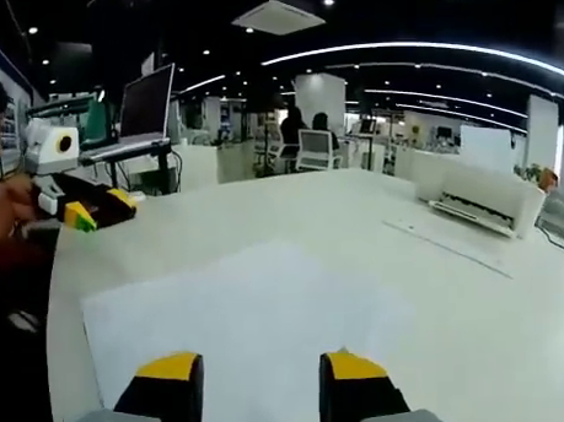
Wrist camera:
(1) From where this photo was taken, how far away is the surface at x=403, y=331, in centimeters?
Solution: 21.4 cm
(2) Estimate the camera's range to the surface at x=193, y=239. [centimeters]
Solution: 39.4 cm
(3) closest to cam between the surface at x=74, y=198 and the surface at x=167, y=233?
Solution: the surface at x=74, y=198
(4) depth of the surface at x=364, y=43
[centimeters]
Solution: 354.7 cm
(5) How much distance separates the camera from the surface at x=172, y=112, in centimeters?
Solution: 332.7 cm
(6) What is the depth value of the surface at x=424, y=61, in centimeters?
Solution: 398.2 cm
(7) Give an estimate of the distance between the surface at x=167, y=233 and the surface at x=364, y=43. [centimeters]
Solution: 456.6 cm
(8) How far is the surface at x=74, y=198 located from the surface at x=424, y=61, in centimeters?
Solution: 574.9 cm
